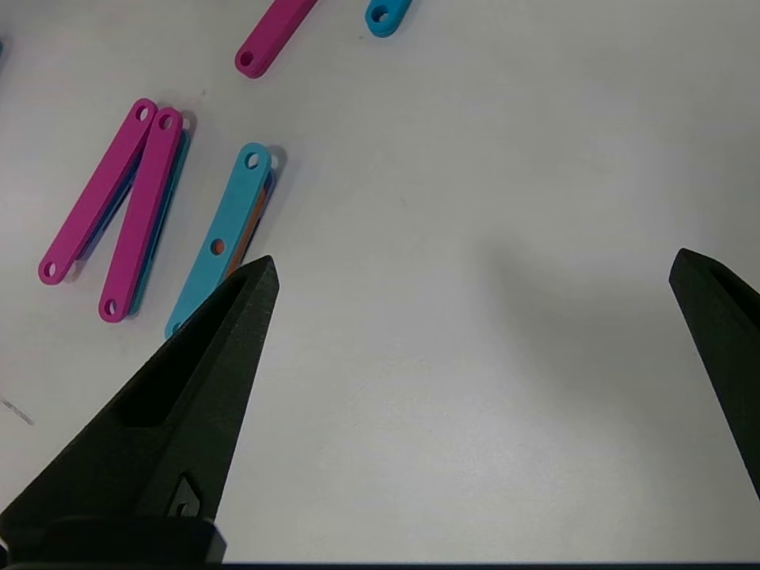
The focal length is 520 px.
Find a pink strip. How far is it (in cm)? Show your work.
Location: (165, 133)
Opposite edges: (111, 321), (172, 107)
Span in pixels = √((172 - 111)² + (321 - 107)²) = 223 px
Physical span ≈ 12.9 cm
Distance = focal length · physical span / span in pixels = 520 · 12.9 / 223 = 30.1 cm
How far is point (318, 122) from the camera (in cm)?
28.1
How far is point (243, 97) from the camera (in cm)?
29.9
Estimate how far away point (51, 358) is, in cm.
32.0
